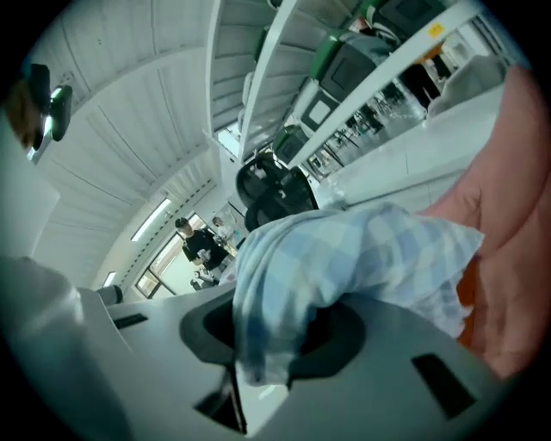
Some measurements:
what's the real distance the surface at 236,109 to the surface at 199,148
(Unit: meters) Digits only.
1.951
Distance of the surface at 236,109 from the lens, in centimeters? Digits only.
108.5
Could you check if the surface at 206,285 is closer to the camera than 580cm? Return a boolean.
True
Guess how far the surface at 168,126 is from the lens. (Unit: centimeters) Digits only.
148.4
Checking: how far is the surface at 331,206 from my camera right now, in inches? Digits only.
32.6
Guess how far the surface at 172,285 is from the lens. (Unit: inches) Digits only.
130.5
